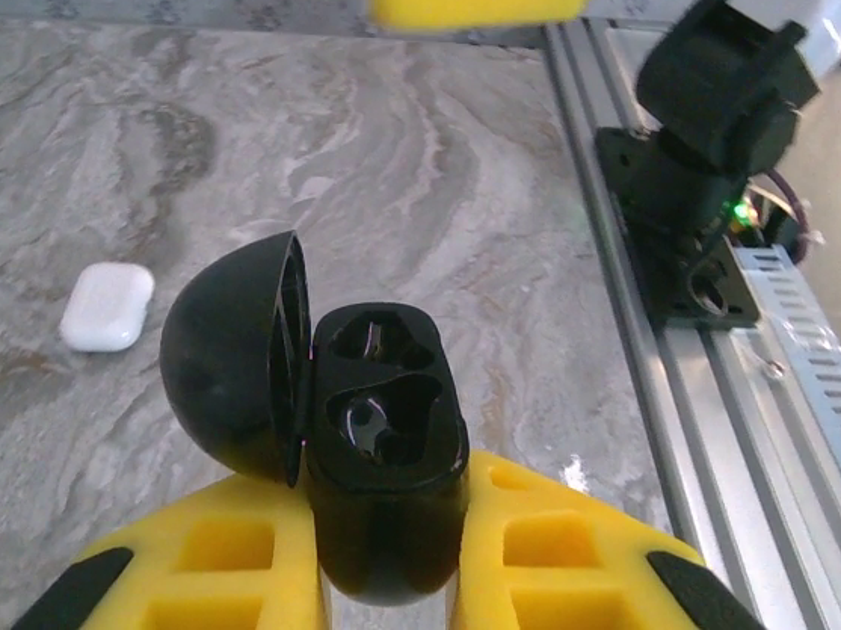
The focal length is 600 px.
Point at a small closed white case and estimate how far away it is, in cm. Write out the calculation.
Location: (106, 307)
Edge pixels: (92, 352), (121, 264)
Apparent span = sqrt((121 - 92)^2 + (352 - 264)^2) = 93 px
True span ≈ 5.7 cm
Distance from the camera = focal length * true span / apparent span = 600 * 5.7 / 93 = 36.8 cm
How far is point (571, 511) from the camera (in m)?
0.069
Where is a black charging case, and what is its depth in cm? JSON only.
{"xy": [379, 426], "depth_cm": 7.8}
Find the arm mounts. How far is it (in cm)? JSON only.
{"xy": [711, 132], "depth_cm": 33.0}
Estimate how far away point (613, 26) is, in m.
0.638
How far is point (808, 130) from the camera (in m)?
0.522
